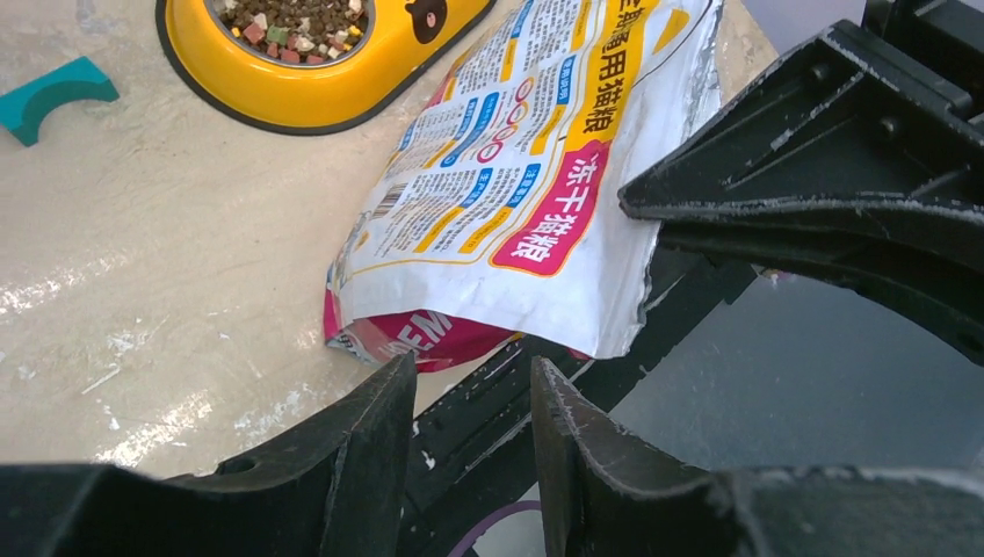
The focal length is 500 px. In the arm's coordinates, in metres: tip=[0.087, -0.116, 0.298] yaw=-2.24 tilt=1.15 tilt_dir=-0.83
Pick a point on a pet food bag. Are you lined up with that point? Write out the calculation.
Pet food bag: pixel (497, 250)
Where the gripper would land if lowered vertically: (368, 404)
Error right in the image ≈ 0.025 m
Error up in the image ≈ 0.055 m
Image right, in the arm's axes = (cos(yaw), sin(yaw)) = (cos(-2.24), sin(-2.24)) = (-0.620, -0.784)
Image up, in the arm's axes = (-sin(yaw), cos(yaw)) = (0.784, -0.620)
Move = error right * image right + error up * image up = 0.025 * (-0.620, -0.784) + 0.055 * (0.784, -0.620) = (0.028, -0.054) m
Target = tip + move = (0.087, -0.116) + (0.028, -0.054) = (0.115, -0.170) m
Distance to move = sqrt(0.028^2 + (-0.054)^2) = 0.061 m
Lined up (within 0.02 m)? 0.061 >= 0.02, so no
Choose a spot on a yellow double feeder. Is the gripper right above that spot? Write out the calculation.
Yellow double feeder: pixel (298, 99)
Where the gripper would land if lowered vertically: (368, 404)
Error right in the image ≈ -0.081 m
Error up in the image ≈ 0.251 m
Image right, in the arm's axes = (cos(yaw), sin(yaw)) = (cos(-2.24), sin(-2.24)) = (-0.620, -0.784)
Image up, in the arm's axes = (-sin(yaw), cos(yaw)) = (0.784, -0.620)
Move = error right * image right + error up * image up = -0.081 * (-0.620, -0.784) + 0.251 * (0.784, -0.620) = (0.247, -0.092) m
Target = tip + move = (0.087, -0.116) + (0.247, -0.092) = (0.334, -0.208) m
Distance to move = sqrt(0.247^2 + (-0.092)^2) = 0.264 m
Lined up (within 0.02 m)? 0.264 >= 0.02, so no
